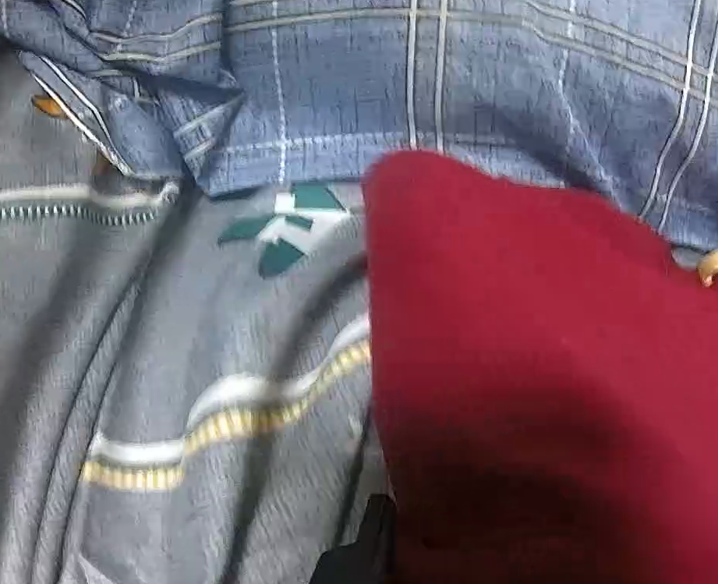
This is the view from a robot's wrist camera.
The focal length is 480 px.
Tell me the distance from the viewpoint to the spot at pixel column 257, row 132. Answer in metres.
0.294 metres

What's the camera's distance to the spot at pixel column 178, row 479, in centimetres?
14.6 centimetres

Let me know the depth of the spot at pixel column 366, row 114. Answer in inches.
11.1 inches

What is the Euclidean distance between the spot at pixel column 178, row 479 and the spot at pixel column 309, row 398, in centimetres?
5.3 centimetres

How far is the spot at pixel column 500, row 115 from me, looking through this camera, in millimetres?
259 millimetres

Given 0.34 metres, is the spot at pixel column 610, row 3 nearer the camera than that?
Yes

